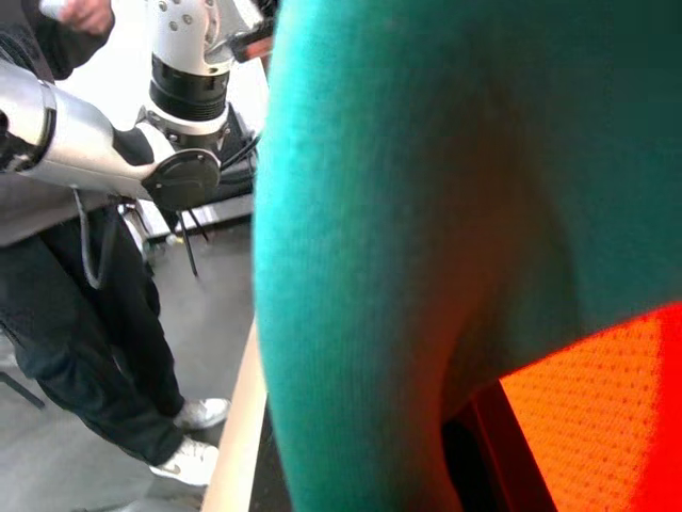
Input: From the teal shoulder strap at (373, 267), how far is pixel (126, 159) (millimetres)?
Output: 318 mm
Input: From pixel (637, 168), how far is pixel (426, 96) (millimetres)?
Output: 33 mm
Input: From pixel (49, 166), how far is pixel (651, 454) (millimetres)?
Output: 392 mm
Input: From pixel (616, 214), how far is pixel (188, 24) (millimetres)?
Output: 291 mm
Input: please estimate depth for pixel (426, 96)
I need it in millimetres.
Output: 58 mm
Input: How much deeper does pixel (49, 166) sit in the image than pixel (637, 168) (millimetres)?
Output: 229 mm
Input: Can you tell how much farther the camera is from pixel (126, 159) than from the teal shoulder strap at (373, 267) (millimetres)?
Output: 263 mm
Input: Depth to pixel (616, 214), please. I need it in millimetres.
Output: 64 mm
